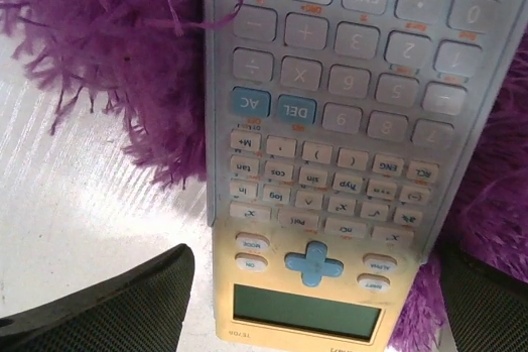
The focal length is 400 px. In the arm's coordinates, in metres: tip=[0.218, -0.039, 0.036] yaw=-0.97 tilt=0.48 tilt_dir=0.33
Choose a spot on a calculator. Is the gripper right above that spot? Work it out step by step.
Calculator: pixel (354, 79)
Spot straight below the gripper: (314, 254)
Gap right in the picture ≈ 0.007 m
Gap up in the picture ≈ 0.065 m
Picture right, in the arm's axes = (cos(yaw), sin(yaw)) = (cos(-0.97), sin(-0.97)) = (0.565, -0.825)
Picture up, in the arm's axes = (-sin(yaw), cos(yaw)) = (0.825, 0.565)
Move = gap right · picture right + gap up · picture up = 0.007 · (0.565, -0.825) + 0.065 · (0.825, 0.565) = (0.058, 0.031) m
Target = tip + move = (0.218, -0.039) + (0.058, 0.031) = (0.276, -0.008) m
Distance to move = √(0.058² + 0.031²) = 0.066 m
Lined up (within 0.02 m)? 0.066 ≥ 0.02, so no
